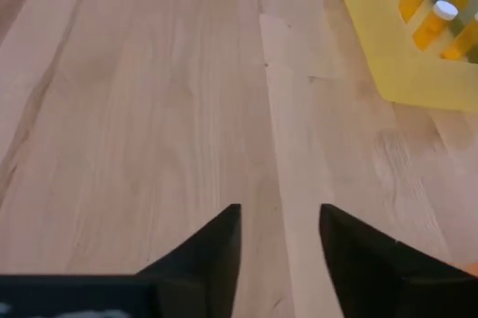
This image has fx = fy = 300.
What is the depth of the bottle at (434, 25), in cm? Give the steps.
Actual size ≈ 2.6 cm
Opposite edges: (425, 18), (442, 32)
Size in the image = sqrt((442 - 425)^2 + (32 - 18)^2) = 22 px
Depth = focal length * actual size / size in the image = 300 * 2.6 / 22 = 35.5 cm
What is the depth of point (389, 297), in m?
0.062
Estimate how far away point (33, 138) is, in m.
0.211
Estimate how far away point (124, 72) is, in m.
0.262
